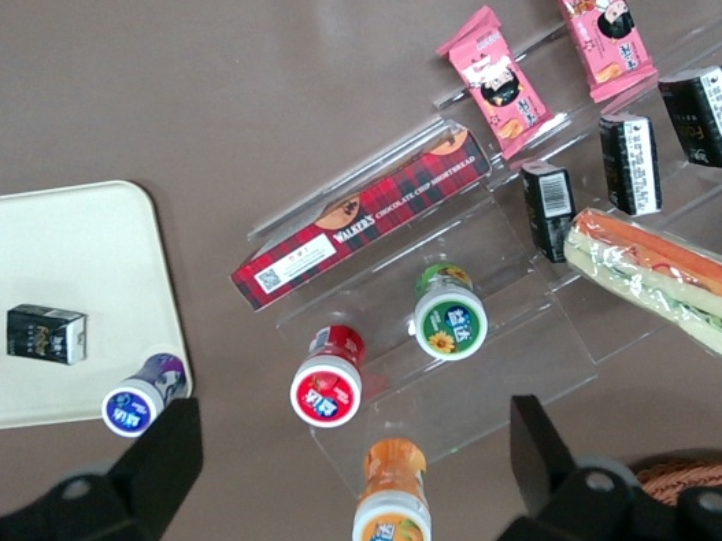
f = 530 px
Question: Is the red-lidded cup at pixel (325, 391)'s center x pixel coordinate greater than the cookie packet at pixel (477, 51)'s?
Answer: No

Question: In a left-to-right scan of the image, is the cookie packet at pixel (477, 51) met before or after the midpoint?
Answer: After

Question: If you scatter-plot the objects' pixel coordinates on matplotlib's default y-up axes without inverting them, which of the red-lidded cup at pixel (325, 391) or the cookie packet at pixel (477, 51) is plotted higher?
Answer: The red-lidded cup

